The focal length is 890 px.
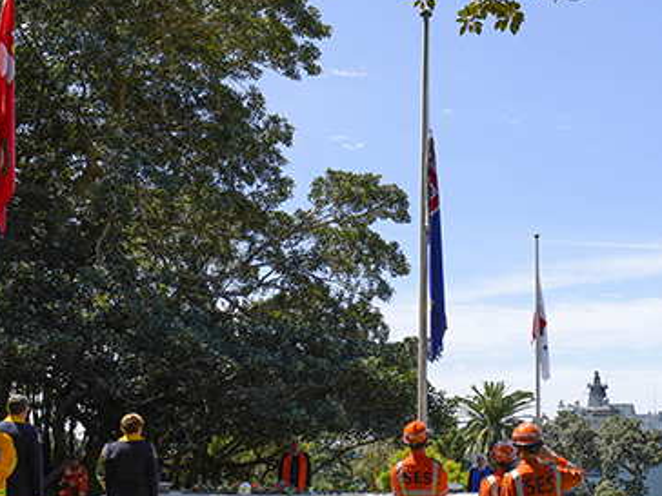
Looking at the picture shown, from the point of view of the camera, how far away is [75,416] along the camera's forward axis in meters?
24.6

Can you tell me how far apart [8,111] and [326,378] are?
38.5 ft

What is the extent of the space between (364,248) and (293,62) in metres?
5.04

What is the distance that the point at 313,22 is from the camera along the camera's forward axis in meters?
23.7

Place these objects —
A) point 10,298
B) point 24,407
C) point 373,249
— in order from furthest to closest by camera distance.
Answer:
point 373,249, point 10,298, point 24,407

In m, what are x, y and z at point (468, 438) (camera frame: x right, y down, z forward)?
(7.14, 9.92, 45.44)

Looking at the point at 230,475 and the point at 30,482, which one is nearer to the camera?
the point at 30,482

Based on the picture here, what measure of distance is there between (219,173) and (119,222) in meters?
3.15

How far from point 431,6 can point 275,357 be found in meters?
12.5

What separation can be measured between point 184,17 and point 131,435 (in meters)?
13.5

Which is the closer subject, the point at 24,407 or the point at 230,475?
the point at 24,407

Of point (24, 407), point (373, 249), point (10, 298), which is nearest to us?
point (24, 407)

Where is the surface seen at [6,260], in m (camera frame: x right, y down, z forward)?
(-6.86, 0.31, 19.96)

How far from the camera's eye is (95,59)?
19894 millimetres

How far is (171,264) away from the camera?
23054mm

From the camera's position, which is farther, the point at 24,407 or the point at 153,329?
the point at 153,329

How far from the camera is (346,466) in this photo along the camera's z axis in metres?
32.3

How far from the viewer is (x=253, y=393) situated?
19.7 metres

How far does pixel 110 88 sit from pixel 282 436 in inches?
353

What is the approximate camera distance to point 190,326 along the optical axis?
1952cm

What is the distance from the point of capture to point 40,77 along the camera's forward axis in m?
21.3

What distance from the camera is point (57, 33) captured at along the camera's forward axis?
19.7 m

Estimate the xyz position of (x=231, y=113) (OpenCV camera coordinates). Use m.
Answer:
(-2.32, -3.20, 22.07)
